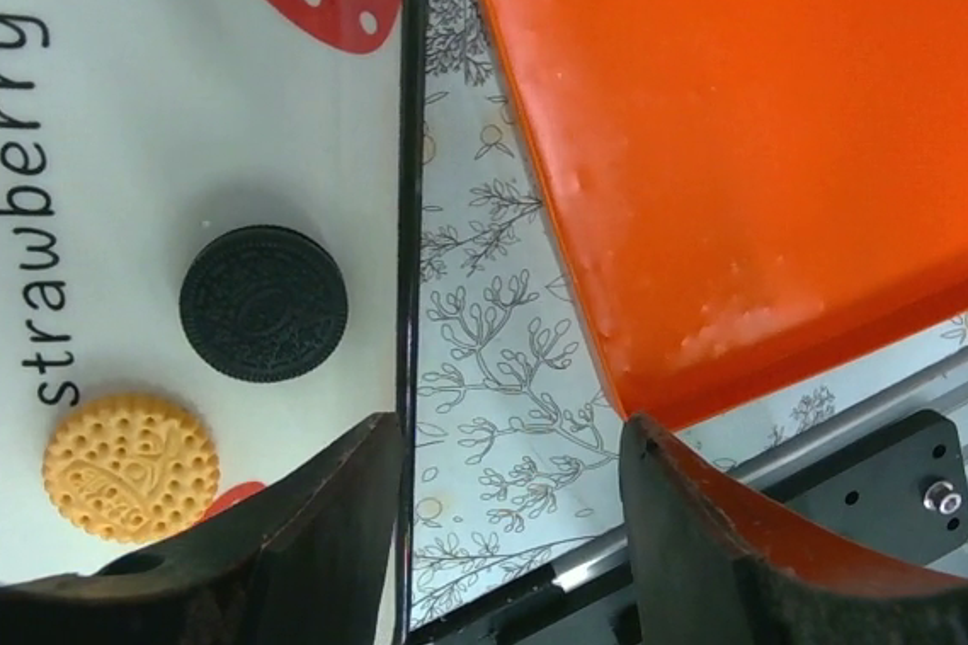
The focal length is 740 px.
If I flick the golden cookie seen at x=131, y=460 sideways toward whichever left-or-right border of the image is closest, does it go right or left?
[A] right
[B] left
B
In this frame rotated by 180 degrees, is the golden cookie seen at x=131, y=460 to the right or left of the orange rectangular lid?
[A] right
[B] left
A
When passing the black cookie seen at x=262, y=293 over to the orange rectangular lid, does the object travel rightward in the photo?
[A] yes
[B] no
A
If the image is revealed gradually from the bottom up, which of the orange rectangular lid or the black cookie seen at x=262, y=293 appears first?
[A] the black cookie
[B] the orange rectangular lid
A
